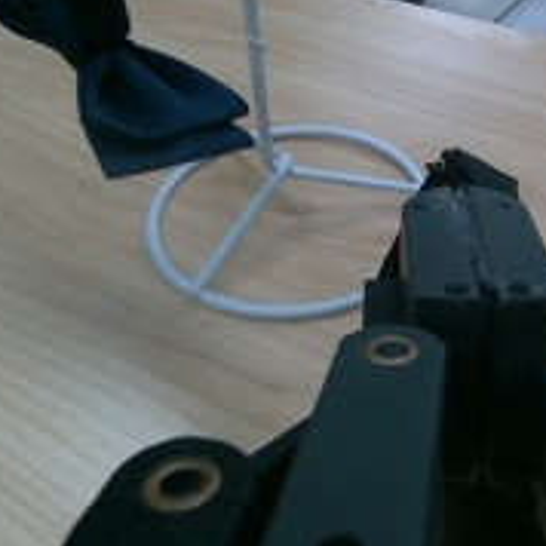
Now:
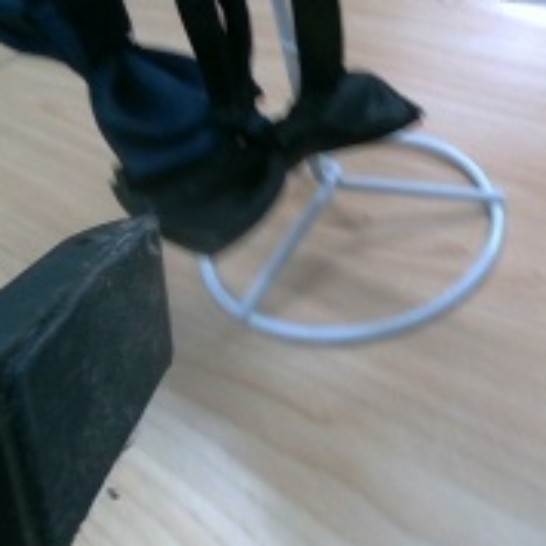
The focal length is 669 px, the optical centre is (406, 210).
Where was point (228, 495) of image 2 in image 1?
hidden
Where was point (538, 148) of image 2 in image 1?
[466, 150]
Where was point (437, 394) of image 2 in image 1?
hidden
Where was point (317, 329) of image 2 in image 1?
[268, 306]
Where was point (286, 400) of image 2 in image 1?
[241, 370]
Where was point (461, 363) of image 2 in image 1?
hidden
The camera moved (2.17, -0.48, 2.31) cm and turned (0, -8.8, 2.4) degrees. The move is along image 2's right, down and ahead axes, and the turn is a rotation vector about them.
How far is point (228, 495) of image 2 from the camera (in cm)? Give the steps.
In image 1: hidden, so can't triangulate
Depth by eye ~ 21.1 cm
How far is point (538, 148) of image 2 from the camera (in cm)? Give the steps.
In image 1: (466, 150)
Lens distortion: small
With the camera's turn undone = (466, 150) rotated by (0, 8.8, -2.4) degrees = (569, 144)
Shift in x = 569 - 538 = 31 px
Pixels from centre = 569 - 406 = 163 px
Depth = (focal length * move right - pixels from centre * move ahead) / shift = (669 * 2.17 - 163 * 2.31) / 31 = (1451.73 - 376.53) / 31 = 1075.2 / 31 = 34.7 cm
